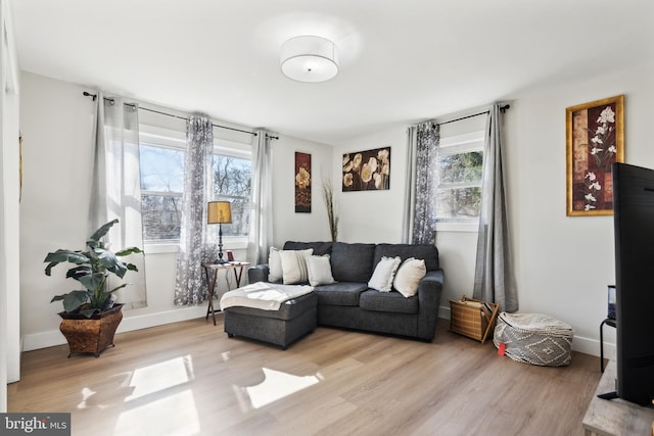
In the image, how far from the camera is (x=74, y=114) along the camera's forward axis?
3.15 metres

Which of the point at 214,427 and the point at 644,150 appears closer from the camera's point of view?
the point at 214,427

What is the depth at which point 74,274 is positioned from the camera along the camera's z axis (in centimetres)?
278

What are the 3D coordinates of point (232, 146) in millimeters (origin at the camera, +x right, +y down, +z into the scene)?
(-1263, -956, 4316)

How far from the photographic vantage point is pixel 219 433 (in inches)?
70.4

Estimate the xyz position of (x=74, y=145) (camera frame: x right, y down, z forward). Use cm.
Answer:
(-246, -71, 314)

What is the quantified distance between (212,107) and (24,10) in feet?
5.87

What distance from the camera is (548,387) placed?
2311 mm

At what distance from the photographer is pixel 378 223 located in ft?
15.7

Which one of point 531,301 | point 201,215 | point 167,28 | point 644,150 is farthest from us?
point 201,215

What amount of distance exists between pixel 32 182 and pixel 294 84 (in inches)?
101

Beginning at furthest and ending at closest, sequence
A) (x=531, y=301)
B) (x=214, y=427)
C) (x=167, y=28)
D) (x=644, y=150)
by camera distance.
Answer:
(x=531, y=301)
(x=644, y=150)
(x=167, y=28)
(x=214, y=427)

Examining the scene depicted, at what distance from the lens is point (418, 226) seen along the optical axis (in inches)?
163

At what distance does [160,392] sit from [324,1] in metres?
2.75

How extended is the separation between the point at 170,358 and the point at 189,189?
1894 millimetres

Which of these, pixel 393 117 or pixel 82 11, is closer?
pixel 82 11

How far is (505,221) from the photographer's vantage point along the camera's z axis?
11.2ft

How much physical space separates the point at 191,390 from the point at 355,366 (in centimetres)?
124

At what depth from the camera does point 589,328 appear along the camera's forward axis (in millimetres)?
2953

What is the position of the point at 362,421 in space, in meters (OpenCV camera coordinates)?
(0.21, 1.20, 1.91)

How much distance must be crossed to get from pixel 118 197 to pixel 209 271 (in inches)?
50.4

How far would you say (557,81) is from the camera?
2.96m

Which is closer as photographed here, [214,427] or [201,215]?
[214,427]
